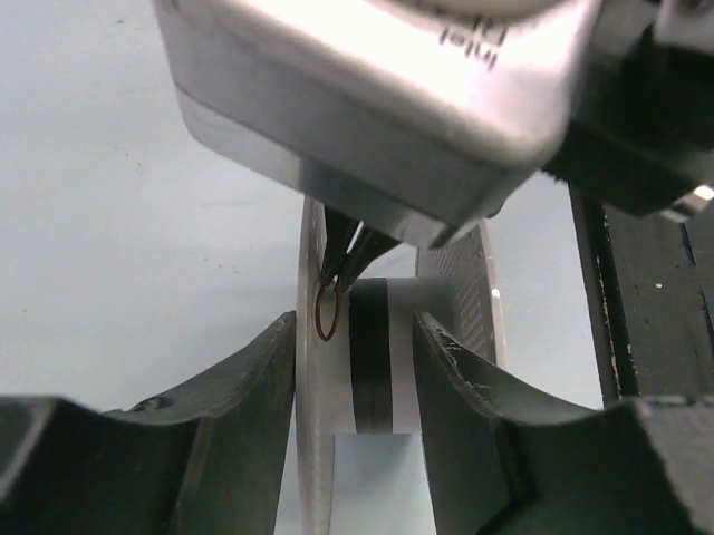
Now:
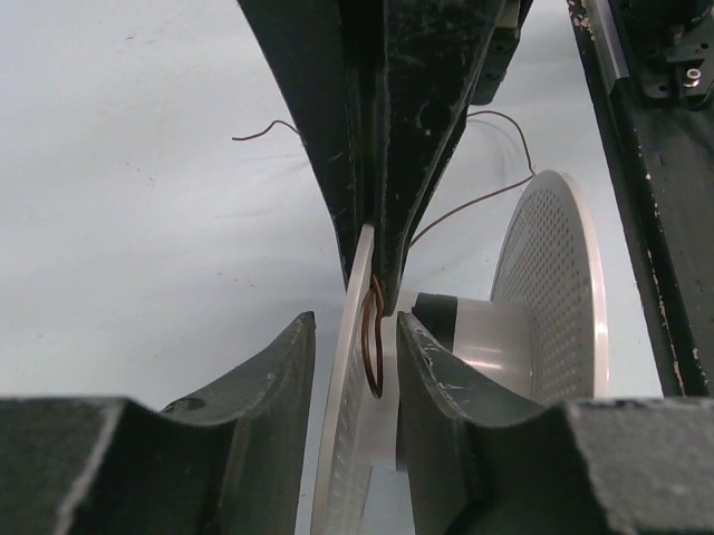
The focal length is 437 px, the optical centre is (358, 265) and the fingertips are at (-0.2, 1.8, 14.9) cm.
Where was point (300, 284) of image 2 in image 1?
[283, 272]
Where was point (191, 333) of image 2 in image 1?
[175, 315]
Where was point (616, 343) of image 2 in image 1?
[561, 333]
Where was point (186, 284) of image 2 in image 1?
[172, 268]
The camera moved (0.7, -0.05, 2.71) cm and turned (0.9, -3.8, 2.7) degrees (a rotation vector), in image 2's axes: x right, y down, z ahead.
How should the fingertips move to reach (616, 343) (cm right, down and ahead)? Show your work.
Match in image 1: (561, 333)
Lens distortion: too large to triangulate
Depth by eye: about 29.0 cm
Right of the camera: about 17.4 cm
Down from the camera: about 5.3 cm
Offset = (right, down, depth) - fingertips = (17.4, 5.3, 29.0) - (-0.2, 1.8, 14.9) = (17.6, 3.5, 14.1) cm
Would the fingertips close on that exact spot? no
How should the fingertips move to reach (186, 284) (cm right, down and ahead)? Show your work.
Match in image 1: (172, 268)
Lens distortion: small
Without the rotation = (172, 268) rotated by (-0.9, 3.8, -2.7) degrees = (206, 283)
Parallax in x = 206 - 186 = 20 px
Pixels from centre = 206 - 358 = -152 px
Depth = (focal length * move right - pixels from centre * move ahead) / parallax = (437 * 0.7 - (-152) * 2.71) / 20 = (305.9 - (-411.92)) / 20 = 717.82 / 20 = 35.9 cm
Right of the camera = (x - centre x) * depth / focal length = (186 - 358) * 35.9 / 437 = -14.1 cm
Down from the camera = (y - centre y) * depth / focal length = (284 - 265) * 35.9 / 437 = 1.6 cm
Offset = (right, down, depth) - fingertips = (-14.1, 1.6, 35.9) - (-0.2, 1.8, 14.9) = (-13.9, -0.2, 21.0) cm
Would the fingertips close on that exact spot? no
